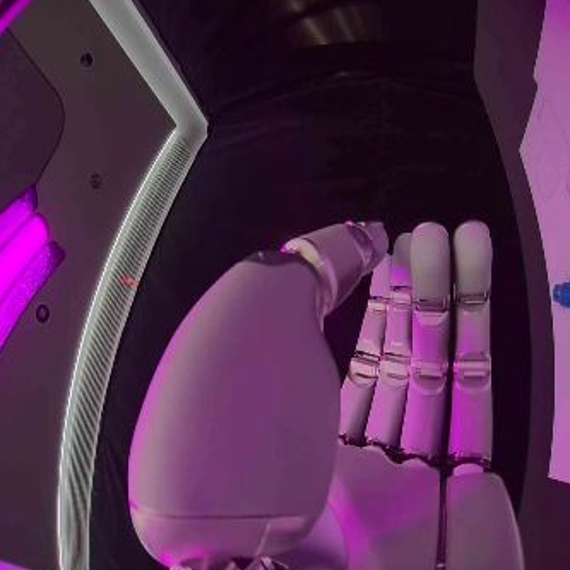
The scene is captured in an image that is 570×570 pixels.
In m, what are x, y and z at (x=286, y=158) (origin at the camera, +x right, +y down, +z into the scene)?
(-0.001, -0.555, 1.214)

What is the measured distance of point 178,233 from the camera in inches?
58.58

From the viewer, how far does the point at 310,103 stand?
132.8cm

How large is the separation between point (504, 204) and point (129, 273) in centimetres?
216.2

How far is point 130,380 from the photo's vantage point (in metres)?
1.238

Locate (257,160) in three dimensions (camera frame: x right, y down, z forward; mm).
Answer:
(-175, -604, 1344)

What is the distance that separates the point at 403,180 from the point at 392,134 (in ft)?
0.845

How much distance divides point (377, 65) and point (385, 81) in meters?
0.108

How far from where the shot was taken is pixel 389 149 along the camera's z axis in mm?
918

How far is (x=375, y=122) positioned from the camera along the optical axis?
1.018 metres

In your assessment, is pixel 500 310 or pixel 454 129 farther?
pixel 454 129

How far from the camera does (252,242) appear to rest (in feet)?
3.608

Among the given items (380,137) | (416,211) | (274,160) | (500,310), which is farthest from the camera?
(274,160)

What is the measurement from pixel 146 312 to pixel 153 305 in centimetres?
7.6

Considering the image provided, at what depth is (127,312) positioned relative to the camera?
146.2 cm

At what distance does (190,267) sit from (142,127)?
1.163 metres

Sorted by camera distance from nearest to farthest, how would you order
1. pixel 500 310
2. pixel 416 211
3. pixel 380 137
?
pixel 500 310 < pixel 416 211 < pixel 380 137

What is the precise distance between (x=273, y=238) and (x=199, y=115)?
5.175ft

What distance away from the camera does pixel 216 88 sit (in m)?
1.741

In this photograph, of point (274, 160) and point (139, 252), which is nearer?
point (274, 160)

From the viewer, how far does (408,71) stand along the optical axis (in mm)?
1029

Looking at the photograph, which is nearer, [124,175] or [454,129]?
[454,129]

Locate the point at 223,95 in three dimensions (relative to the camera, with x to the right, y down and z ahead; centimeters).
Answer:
(-57.0, -133.3, 179.1)
